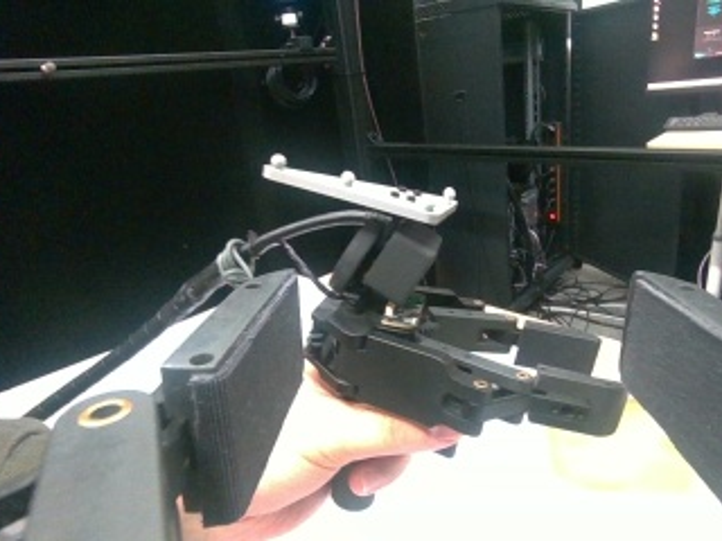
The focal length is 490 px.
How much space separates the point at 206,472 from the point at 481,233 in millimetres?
1736

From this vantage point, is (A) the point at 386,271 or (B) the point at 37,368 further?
(B) the point at 37,368

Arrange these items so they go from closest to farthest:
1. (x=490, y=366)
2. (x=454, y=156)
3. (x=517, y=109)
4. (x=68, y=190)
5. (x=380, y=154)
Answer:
(x=490, y=366) → (x=68, y=190) → (x=454, y=156) → (x=380, y=154) → (x=517, y=109)

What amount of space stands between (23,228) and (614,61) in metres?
1.956

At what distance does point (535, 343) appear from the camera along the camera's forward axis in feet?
0.802

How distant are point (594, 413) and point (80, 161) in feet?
4.066

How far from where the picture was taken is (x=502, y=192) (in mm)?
1692

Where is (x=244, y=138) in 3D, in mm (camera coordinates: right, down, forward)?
(-320, -369, 1403)

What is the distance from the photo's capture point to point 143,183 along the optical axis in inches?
49.02

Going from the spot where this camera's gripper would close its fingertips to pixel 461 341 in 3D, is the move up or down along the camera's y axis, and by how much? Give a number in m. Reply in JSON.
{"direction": "down", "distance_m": 0.028}

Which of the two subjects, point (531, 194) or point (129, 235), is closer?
point (129, 235)

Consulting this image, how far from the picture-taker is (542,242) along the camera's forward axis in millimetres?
2238

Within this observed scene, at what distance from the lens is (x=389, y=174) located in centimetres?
166.4

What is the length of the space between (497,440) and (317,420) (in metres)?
0.223

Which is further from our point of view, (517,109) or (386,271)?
(517,109)

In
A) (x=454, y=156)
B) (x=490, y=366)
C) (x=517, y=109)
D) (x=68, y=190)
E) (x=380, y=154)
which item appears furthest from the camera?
(x=517, y=109)

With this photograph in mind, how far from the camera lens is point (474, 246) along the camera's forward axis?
5.757 feet

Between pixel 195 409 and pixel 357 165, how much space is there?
5.154 ft

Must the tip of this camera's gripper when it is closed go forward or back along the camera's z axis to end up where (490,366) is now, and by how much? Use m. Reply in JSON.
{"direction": "forward", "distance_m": 0.082}

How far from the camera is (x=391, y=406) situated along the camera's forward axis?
0.201 meters

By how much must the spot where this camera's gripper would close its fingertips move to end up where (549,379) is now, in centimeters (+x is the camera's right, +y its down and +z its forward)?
(5.5, 3.5, 7.6)

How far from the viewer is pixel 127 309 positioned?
1.268m

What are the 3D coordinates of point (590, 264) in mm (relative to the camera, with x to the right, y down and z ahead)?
(1048, -26, 2147)

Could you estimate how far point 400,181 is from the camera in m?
1.667

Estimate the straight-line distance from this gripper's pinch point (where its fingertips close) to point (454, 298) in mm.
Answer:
156

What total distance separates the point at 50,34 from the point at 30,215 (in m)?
0.390

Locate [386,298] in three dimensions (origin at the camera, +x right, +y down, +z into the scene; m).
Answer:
(0.012, 0.012, 0.213)
